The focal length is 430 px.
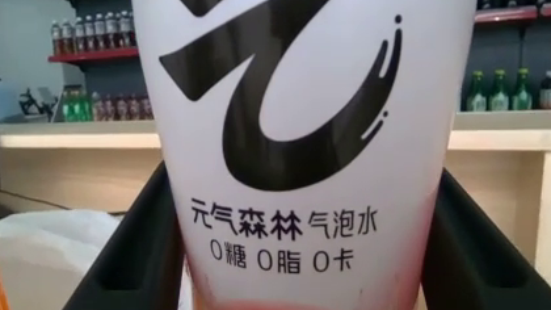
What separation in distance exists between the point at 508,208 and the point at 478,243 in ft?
1.43

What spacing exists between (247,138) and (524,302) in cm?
5.6

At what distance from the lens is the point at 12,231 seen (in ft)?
1.30

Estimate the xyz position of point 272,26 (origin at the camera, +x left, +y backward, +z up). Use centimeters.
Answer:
(0.0, -6.4, 1.9)

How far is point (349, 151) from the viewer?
2.81 inches

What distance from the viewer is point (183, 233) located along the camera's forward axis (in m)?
0.09

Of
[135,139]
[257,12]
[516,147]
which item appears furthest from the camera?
[135,139]

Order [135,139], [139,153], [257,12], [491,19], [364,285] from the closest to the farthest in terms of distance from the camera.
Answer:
[257,12]
[364,285]
[135,139]
[139,153]
[491,19]

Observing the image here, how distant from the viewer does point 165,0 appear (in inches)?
2.69

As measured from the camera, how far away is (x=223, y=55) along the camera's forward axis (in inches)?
2.63

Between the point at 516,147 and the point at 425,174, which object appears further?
the point at 516,147

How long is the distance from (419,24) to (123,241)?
69mm

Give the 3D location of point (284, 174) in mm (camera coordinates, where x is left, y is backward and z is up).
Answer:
(-1, -72, -3)

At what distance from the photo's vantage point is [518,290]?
0.254 ft

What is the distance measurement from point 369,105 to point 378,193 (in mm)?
17

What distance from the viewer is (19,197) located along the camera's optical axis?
0.78 metres

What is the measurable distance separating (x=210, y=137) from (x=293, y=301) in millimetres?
36

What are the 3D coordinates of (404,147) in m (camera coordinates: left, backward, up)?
(-0.022, -0.075, 0.001)

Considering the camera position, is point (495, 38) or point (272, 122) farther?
point (495, 38)

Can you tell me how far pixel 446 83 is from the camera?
7.5 centimetres

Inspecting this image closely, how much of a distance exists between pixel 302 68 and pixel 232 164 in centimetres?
2.0

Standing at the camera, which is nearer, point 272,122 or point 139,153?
point 272,122

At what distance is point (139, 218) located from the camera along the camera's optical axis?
0.10 m
